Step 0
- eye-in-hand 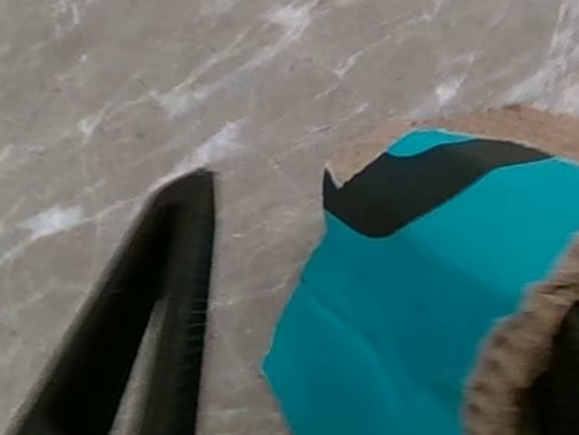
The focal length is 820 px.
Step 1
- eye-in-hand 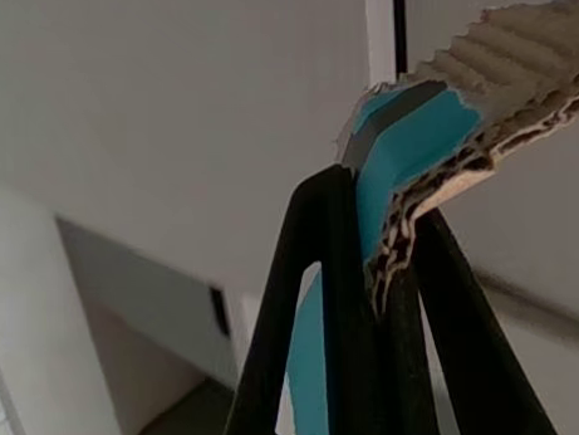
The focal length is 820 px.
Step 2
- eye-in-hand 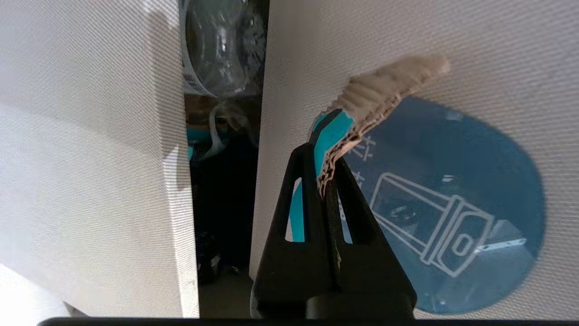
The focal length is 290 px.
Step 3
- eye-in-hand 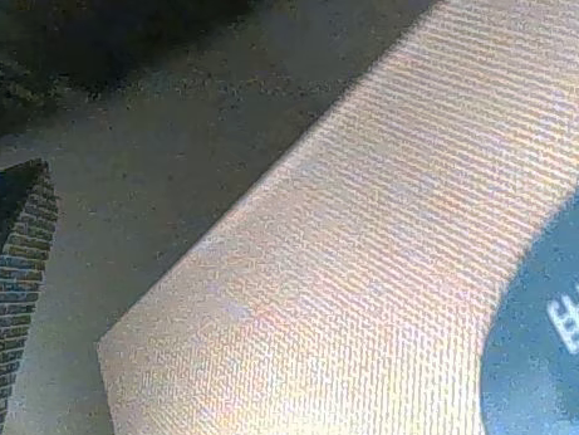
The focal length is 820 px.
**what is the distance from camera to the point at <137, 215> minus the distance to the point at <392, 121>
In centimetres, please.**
The point at <137, 215> sits 16.0 cm further back.

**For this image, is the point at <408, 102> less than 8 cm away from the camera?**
no

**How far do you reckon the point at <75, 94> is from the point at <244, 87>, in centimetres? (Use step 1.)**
The distance is about 13.3 cm.

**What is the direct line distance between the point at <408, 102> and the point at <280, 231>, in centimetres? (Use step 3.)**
4.6 cm or so.

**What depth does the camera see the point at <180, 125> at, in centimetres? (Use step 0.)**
I'd estimate 19.4 cm.

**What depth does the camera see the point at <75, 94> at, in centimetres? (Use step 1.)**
Estimated at 43.0 cm.

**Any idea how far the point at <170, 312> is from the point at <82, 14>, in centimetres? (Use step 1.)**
Roughly 40.1 cm in a straight line.

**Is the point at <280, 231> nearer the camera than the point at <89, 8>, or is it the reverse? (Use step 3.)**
The point at <280, 231> is in front.

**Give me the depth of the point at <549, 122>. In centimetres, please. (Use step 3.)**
Estimated at 15.5 cm.

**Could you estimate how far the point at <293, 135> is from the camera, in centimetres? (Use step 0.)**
Roughly 17.8 cm from the viewpoint.

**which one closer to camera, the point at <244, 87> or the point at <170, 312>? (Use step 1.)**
It's the point at <244, 87>.

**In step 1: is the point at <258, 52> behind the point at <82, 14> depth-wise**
no

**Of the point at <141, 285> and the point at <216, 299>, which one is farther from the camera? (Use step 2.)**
The point at <216, 299> is the more distant one.

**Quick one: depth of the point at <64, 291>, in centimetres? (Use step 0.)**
Estimated at 19.0 cm.

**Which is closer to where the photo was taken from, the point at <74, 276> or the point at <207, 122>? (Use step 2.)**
the point at <74, 276>

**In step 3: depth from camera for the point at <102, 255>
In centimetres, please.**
I'd say 31.6 cm.

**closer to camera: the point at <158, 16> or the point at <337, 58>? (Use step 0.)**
Closer: the point at <337, 58>

